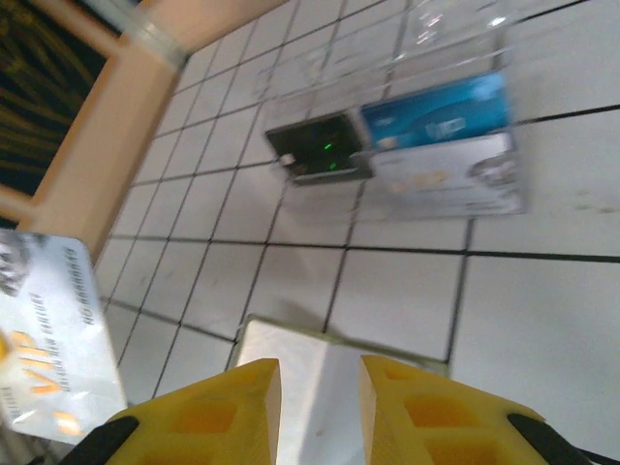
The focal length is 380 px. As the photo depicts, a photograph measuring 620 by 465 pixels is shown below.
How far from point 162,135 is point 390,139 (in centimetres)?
54.9

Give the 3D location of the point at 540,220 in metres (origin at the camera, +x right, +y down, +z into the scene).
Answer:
(0.143, -0.010, 0.236)

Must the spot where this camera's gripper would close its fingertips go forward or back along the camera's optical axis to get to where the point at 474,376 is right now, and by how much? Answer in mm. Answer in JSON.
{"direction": "forward", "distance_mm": 131}

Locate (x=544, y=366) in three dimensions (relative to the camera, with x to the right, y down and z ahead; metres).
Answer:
(0.127, 0.070, 0.205)

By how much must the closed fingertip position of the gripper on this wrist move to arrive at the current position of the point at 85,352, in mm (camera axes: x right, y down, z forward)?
(-70, 1, 22)

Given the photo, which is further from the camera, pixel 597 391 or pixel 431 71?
pixel 431 71

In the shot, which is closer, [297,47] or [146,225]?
[297,47]

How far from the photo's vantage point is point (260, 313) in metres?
0.356

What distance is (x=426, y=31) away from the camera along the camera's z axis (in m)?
0.366

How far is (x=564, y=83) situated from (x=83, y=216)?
2.435ft

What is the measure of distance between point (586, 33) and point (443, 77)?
0.101 m

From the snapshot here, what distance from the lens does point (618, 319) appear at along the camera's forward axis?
193mm

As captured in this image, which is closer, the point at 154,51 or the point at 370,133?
the point at 370,133

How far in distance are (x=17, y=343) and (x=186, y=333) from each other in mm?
304

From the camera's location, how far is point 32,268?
0.105m

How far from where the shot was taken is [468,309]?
0.792 ft

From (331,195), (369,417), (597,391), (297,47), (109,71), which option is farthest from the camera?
(109,71)

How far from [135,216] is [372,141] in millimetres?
479

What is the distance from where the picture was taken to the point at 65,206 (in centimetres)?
68.0

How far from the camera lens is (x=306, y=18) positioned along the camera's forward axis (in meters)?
0.524

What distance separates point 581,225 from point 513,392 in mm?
104

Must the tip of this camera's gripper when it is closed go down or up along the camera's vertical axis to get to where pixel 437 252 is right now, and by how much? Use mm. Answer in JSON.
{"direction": "up", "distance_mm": 23}

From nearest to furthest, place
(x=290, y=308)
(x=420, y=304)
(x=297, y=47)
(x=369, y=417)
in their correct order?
1. (x=369, y=417)
2. (x=420, y=304)
3. (x=290, y=308)
4. (x=297, y=47)

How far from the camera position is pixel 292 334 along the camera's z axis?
0.935ft

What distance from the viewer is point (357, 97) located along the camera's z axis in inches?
15.36

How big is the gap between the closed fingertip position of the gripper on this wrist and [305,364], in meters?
0.196

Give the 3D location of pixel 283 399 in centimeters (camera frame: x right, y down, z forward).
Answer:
(-1.9, 11.7, 27.4)
